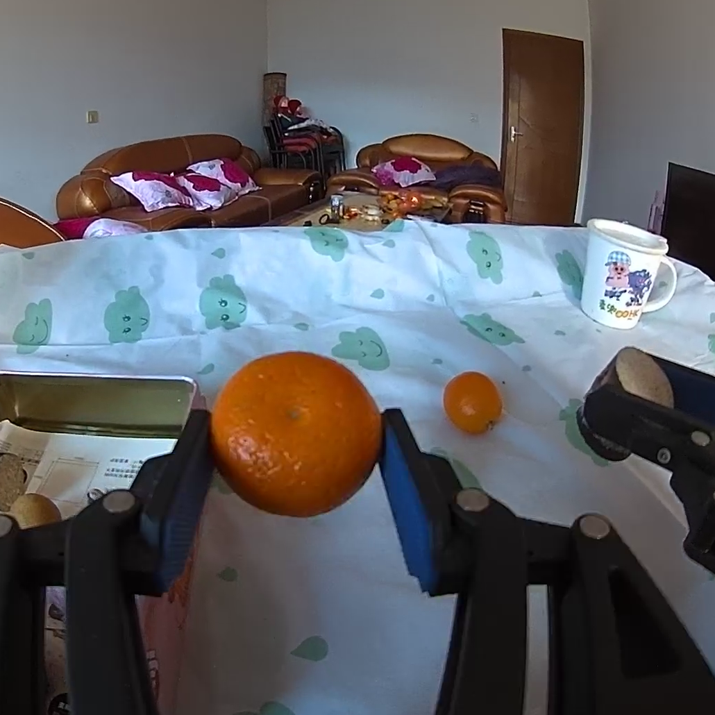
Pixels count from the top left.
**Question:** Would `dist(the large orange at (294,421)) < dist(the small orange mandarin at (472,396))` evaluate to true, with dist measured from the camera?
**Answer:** yes

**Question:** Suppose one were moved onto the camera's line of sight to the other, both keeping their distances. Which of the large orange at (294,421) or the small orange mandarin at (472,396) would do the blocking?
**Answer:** the large orange

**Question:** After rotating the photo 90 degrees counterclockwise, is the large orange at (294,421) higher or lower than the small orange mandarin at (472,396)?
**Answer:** lower

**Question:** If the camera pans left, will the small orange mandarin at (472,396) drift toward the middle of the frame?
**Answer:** no

